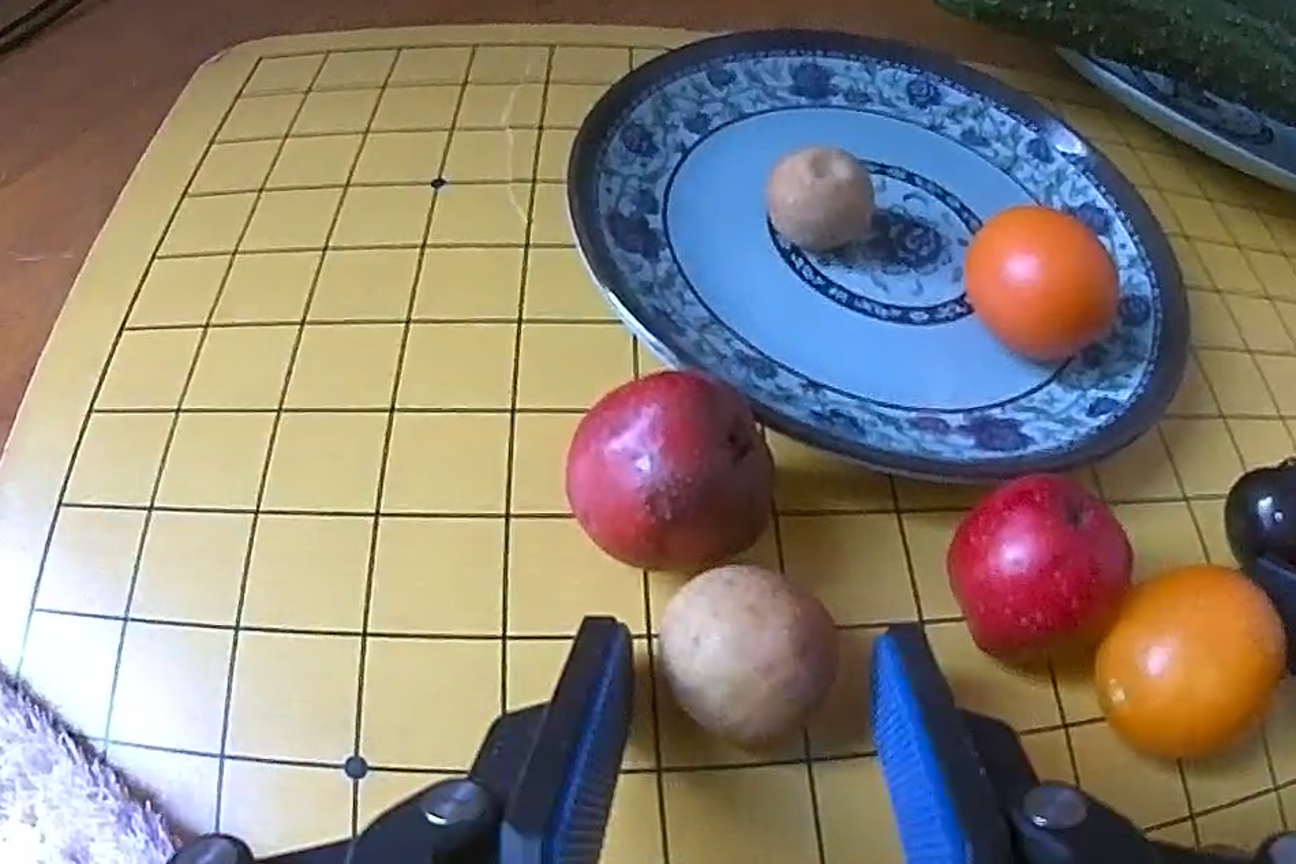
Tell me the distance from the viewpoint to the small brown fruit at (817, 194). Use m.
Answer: 0.166
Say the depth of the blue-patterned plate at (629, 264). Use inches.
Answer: 6.5
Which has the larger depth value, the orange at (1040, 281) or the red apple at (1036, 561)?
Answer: orange
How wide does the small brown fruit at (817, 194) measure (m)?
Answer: 0.023
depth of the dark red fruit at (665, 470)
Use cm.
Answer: 11.6
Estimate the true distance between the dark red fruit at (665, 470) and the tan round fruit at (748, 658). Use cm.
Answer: 2.8
